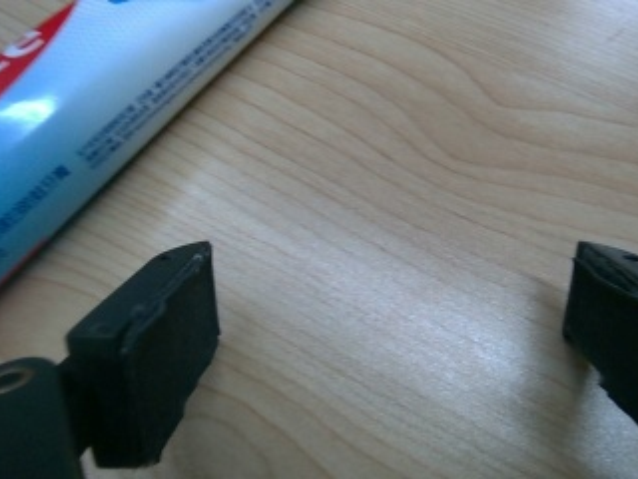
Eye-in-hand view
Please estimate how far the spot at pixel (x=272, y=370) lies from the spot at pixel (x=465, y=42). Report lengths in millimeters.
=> 119 millimeters
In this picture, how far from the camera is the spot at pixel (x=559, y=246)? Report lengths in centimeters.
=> 10.7 centimeters
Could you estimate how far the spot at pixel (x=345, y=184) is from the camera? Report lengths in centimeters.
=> 12.2 centimeters
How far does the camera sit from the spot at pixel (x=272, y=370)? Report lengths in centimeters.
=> 10.3 centimeters
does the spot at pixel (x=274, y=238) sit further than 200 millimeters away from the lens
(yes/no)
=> No
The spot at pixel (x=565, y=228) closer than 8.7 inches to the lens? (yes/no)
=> Yes
